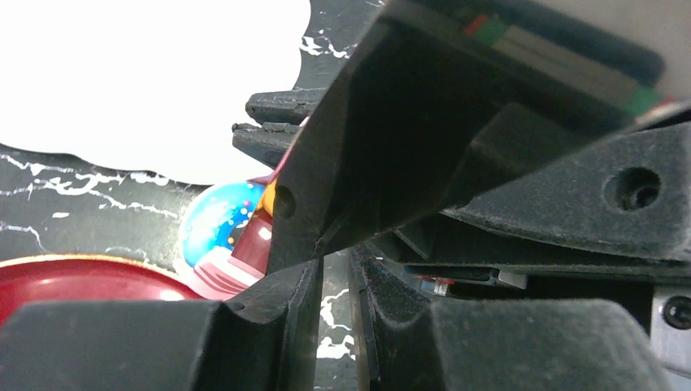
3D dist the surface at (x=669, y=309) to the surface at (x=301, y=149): 3.1 inches.
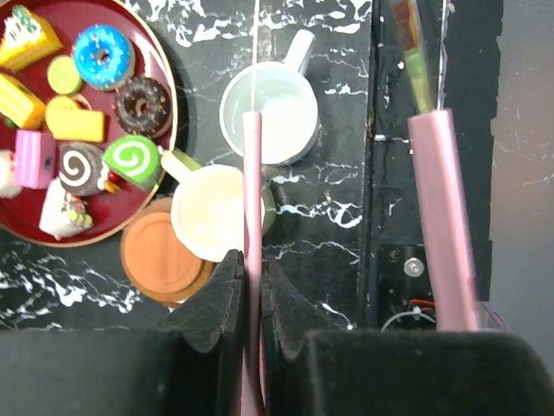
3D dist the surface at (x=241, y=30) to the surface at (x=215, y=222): 9.1 inches.
